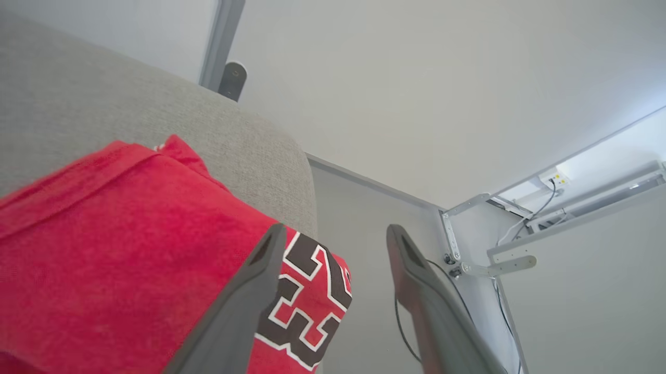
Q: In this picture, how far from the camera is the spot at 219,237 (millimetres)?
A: Approx. 186 mm
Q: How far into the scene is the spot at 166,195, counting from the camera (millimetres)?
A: Approx. 185 mm
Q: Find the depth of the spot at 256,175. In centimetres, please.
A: Approx. 30.7 cm
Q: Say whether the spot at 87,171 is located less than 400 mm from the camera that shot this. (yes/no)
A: Yes
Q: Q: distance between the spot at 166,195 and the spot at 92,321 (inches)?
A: Approx. 3.4 in
